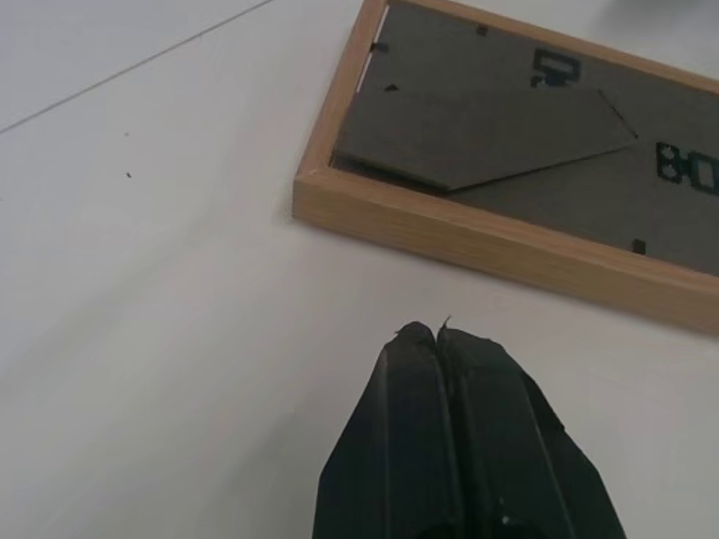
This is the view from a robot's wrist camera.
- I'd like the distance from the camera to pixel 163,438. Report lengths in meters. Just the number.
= 0.16
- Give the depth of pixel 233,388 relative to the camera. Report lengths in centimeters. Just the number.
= 17
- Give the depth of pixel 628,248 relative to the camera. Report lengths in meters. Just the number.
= 0.18
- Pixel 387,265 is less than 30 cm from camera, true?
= yes
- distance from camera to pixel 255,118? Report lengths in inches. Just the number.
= 9
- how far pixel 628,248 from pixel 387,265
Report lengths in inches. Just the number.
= 3
